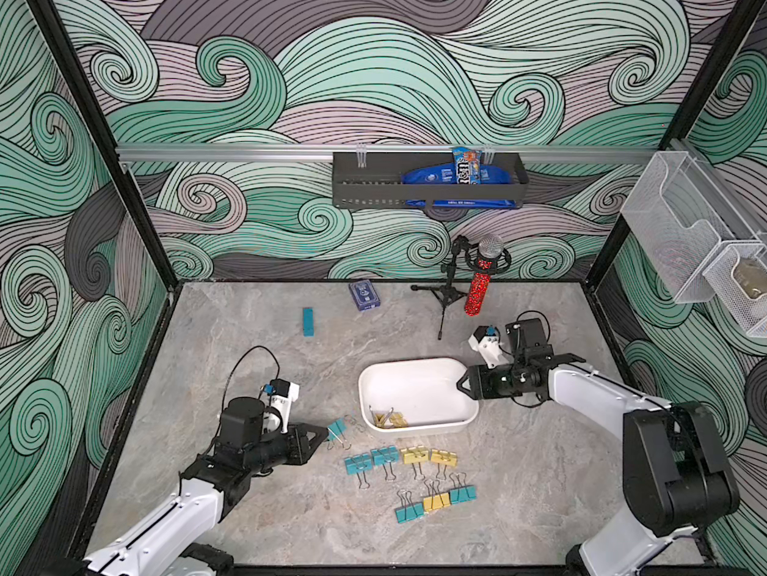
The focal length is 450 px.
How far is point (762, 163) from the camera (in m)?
0.749
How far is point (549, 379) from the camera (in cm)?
67.3
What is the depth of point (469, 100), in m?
0.904
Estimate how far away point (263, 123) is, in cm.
94.2
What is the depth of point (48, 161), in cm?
80.0
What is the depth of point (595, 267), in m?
1.227
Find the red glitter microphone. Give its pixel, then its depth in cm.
(492, 246), 92.0 cm
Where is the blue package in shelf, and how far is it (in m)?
(445, 173), 0.938 m
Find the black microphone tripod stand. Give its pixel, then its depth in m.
(456, 262), 1.047 m
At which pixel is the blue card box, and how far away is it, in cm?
(366, 296), 118.0 cm
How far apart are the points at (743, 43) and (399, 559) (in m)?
1.103
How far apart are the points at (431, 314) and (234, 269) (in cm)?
56.6
